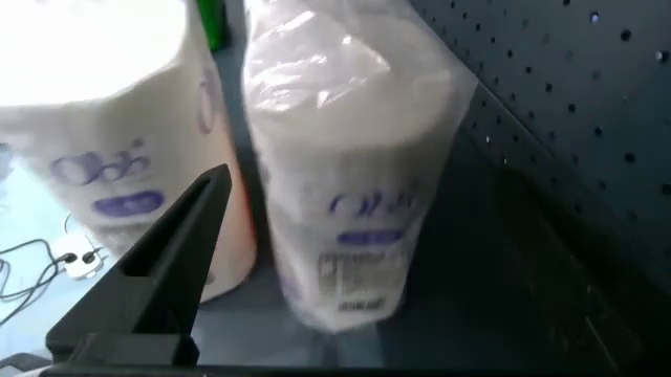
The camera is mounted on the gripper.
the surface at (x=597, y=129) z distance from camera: 23.2 centimetres.
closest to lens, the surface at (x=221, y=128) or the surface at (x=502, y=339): The surface at (x=221, y=128).
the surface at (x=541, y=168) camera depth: 26.6 centimetres.
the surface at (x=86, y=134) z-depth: 10.5 centimetres.
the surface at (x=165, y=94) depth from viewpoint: 11.7 centimetres.
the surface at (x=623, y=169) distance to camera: 21.5 centimetres.
